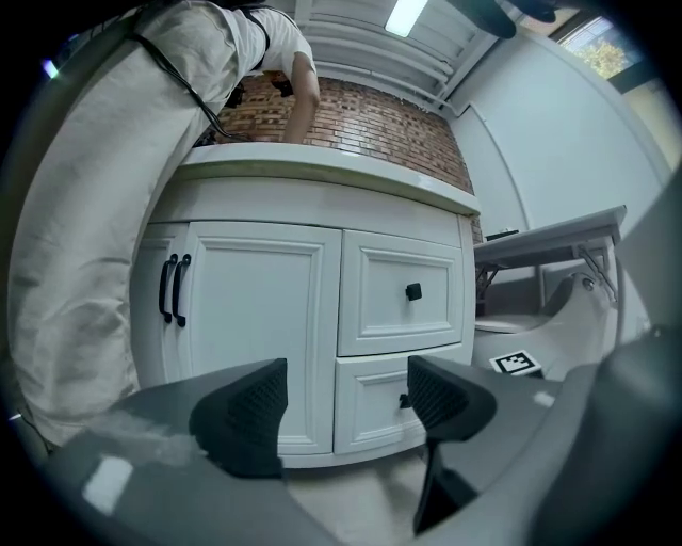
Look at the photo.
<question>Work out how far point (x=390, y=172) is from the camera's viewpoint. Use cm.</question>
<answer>27.1 centimeters.</answer>
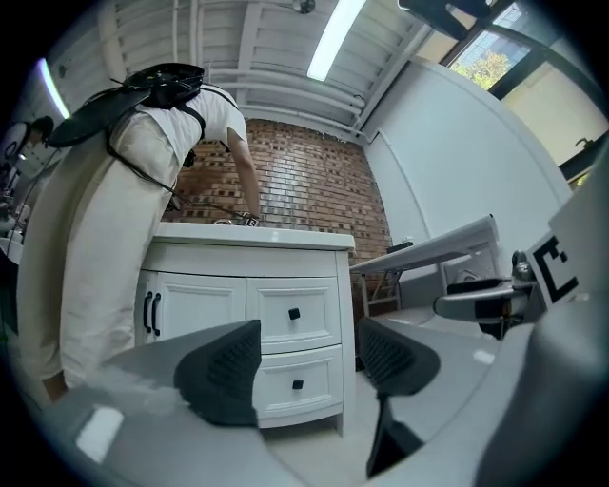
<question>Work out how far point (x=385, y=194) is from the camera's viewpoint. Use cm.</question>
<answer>131.5 centimeters.</answer>
